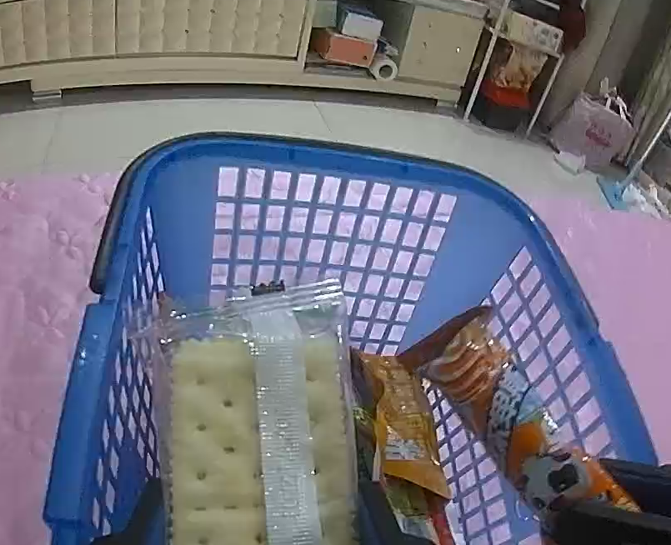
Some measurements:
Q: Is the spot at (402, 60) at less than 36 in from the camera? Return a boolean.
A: False
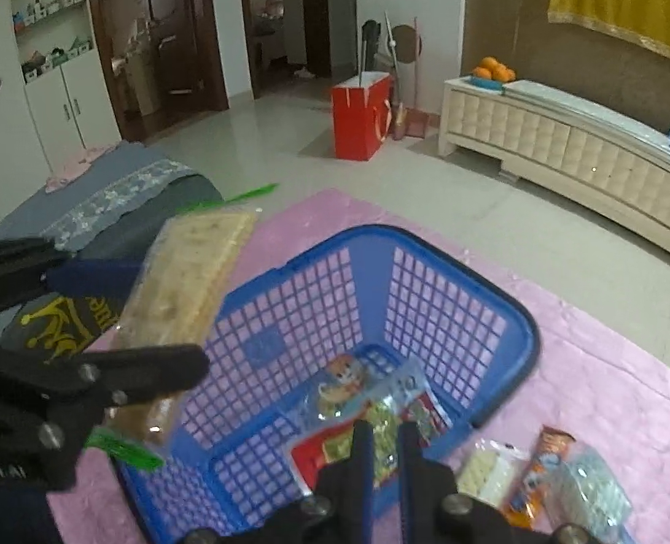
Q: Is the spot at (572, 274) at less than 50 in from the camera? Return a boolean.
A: True
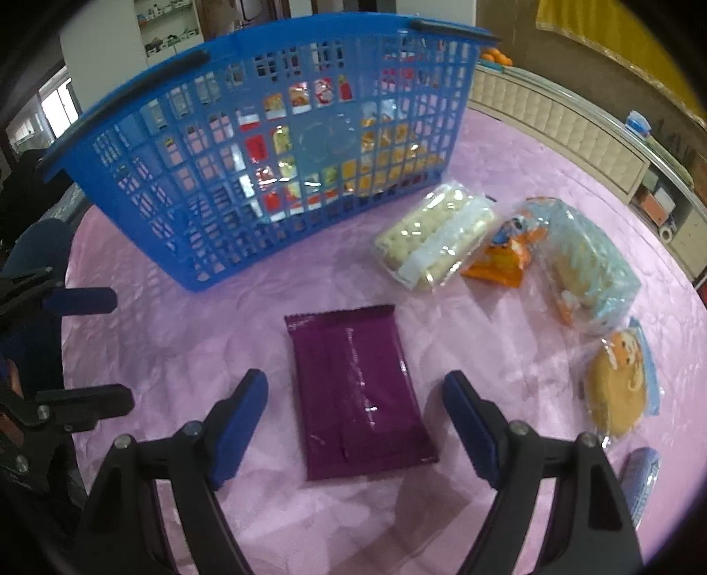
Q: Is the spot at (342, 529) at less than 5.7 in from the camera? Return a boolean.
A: True
